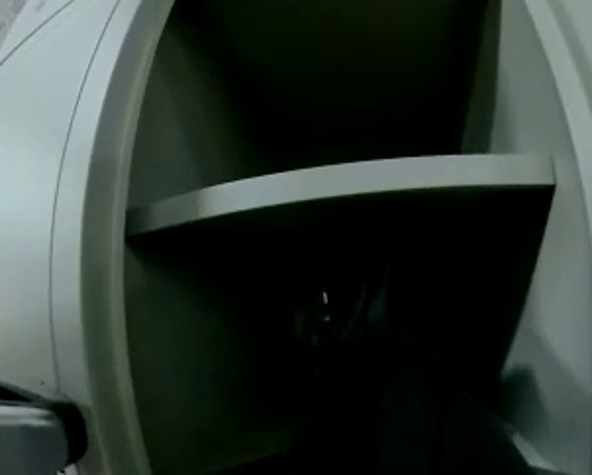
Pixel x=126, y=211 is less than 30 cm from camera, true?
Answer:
Yes
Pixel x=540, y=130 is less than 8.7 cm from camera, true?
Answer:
No
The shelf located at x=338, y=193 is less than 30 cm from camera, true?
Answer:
Yes
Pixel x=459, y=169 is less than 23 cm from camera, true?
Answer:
Yes
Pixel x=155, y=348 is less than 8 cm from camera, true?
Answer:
No
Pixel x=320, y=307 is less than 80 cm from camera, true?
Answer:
Yes
